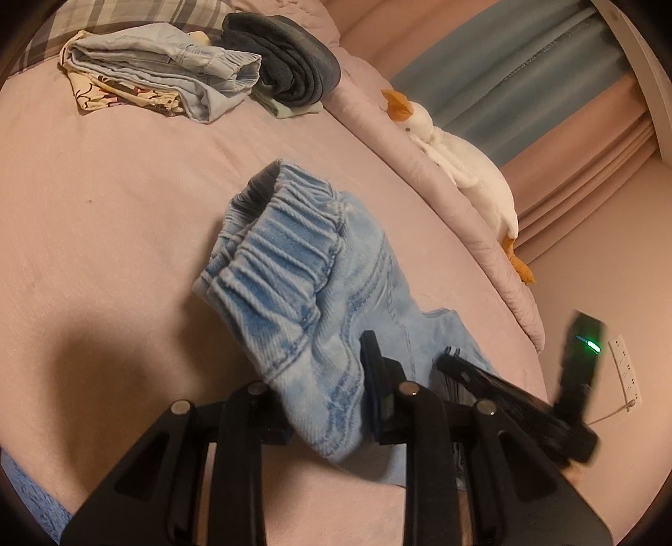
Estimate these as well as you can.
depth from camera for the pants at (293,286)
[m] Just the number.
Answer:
0.09
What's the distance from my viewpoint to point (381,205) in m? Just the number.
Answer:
0.39
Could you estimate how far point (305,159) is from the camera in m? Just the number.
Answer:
0.31
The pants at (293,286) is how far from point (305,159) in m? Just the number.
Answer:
0.27
